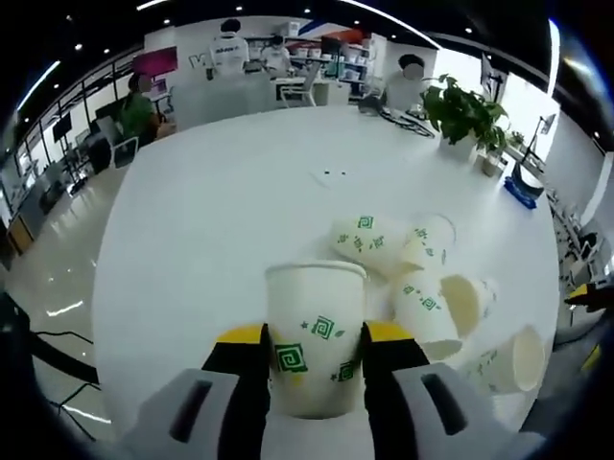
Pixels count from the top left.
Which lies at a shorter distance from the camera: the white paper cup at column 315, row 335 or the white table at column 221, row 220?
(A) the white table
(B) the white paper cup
B
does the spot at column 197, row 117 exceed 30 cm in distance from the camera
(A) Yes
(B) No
A
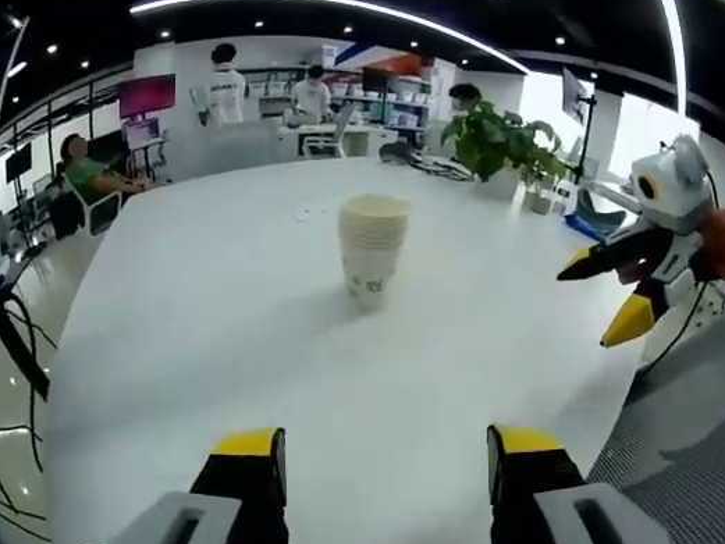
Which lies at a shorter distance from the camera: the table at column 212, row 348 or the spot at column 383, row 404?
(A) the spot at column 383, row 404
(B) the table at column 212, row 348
A
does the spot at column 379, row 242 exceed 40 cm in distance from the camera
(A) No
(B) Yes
A
